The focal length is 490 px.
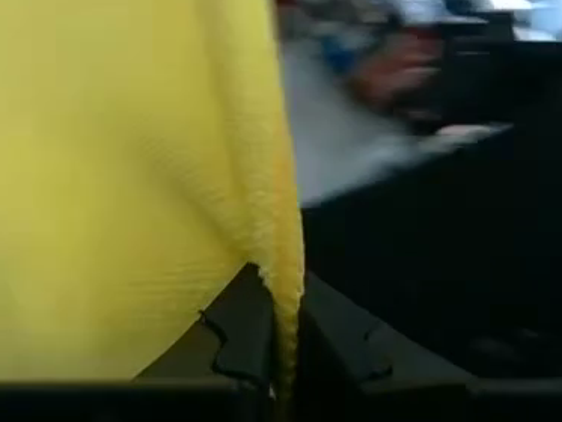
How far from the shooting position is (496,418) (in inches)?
1.48

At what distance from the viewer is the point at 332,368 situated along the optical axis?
67 millimetres

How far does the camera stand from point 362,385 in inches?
2.32

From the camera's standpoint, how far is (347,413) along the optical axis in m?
0.062

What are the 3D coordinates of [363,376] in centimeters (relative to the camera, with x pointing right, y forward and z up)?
(1.0, 6.1, -2.0)

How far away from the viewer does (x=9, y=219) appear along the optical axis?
16.9cm

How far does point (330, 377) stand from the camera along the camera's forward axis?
6.8 cm

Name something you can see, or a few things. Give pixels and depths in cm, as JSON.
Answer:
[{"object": "yellow towel", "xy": [273, 273], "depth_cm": 9.7}]

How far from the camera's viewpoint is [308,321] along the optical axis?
0.256ft

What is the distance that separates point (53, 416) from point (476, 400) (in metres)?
0.031

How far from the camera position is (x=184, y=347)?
0.065 metres

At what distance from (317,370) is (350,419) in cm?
1.3

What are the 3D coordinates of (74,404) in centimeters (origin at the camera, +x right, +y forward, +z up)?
(-1.5, 3.4, -1.4)
